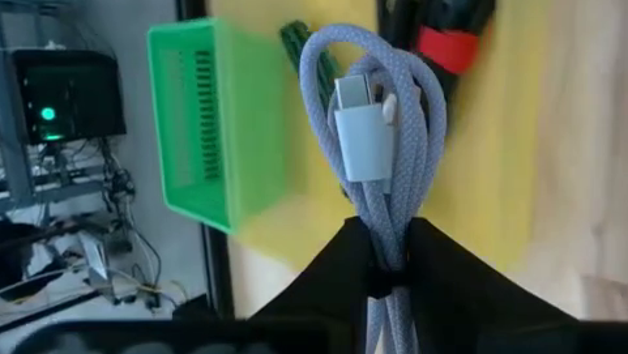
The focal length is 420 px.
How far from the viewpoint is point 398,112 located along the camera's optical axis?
0.081 m

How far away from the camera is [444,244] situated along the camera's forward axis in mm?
87

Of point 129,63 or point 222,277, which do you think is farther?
point 129,63

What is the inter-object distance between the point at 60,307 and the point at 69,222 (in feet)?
1.930

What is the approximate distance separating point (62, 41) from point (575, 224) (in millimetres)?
3084

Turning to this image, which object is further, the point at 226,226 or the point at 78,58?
the point at 78,58

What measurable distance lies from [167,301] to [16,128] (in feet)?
4.178

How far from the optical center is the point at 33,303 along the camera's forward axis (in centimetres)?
290.2

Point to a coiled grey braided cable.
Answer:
[376, 97]

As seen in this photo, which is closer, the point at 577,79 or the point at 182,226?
the point at 577,79

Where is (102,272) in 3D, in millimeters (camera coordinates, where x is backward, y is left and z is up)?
(-2934, 1386, -628)

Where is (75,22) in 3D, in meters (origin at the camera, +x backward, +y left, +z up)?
(-2.828, 1.529, 0.994)

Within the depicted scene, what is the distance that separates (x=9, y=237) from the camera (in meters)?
2.700

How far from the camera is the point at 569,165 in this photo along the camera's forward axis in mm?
198

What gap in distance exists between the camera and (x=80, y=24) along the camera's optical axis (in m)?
2.798

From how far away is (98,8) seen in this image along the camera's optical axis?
256.5cm

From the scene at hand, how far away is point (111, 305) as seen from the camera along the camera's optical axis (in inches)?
120.68

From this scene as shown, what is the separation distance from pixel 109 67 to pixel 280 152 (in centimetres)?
251.1

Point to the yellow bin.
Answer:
(505, 123)
